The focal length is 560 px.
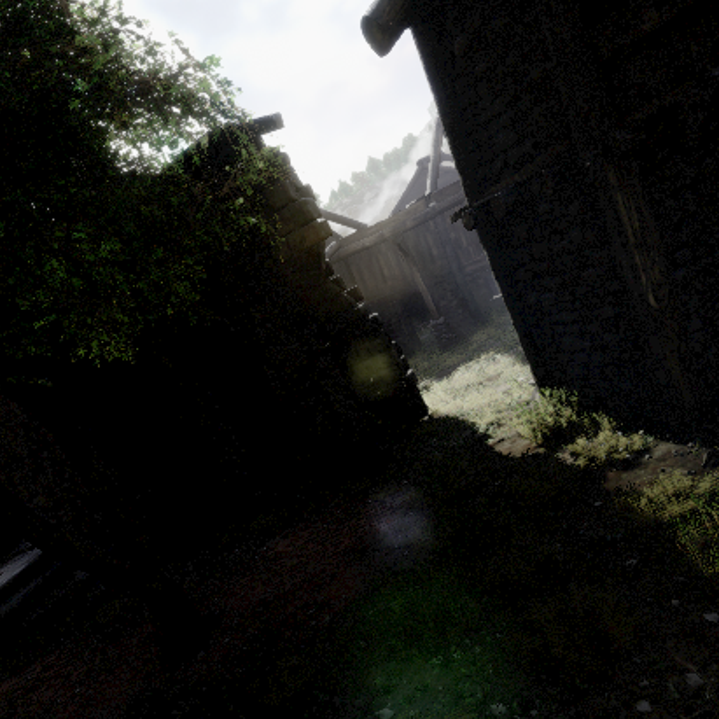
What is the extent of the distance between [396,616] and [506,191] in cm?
587

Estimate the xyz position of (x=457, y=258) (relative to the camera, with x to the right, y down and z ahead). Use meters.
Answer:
(4.06, -3.99, 23.28)

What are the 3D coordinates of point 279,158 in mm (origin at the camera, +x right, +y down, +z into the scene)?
(-1185, -3009, 9149)

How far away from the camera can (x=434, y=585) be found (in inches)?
213

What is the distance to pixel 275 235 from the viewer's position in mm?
10116

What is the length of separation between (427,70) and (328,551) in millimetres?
7260

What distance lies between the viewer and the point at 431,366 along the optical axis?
20178mm

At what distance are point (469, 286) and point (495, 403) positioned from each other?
1137 centimetres

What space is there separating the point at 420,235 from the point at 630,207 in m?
17.6

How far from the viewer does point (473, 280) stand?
76.4 ft

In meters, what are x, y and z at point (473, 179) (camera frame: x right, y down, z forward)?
(1.78, -2.70, 8.96)

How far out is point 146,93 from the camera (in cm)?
510

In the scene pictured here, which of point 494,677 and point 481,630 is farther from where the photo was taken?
point 481,630

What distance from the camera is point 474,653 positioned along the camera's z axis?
15.0ft

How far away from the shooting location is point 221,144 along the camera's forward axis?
33.9 ft

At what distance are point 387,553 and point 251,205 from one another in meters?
6.62

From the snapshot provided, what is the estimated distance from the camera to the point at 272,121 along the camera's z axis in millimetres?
10017

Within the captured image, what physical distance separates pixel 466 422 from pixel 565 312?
4194 mm

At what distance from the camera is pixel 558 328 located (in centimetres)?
853
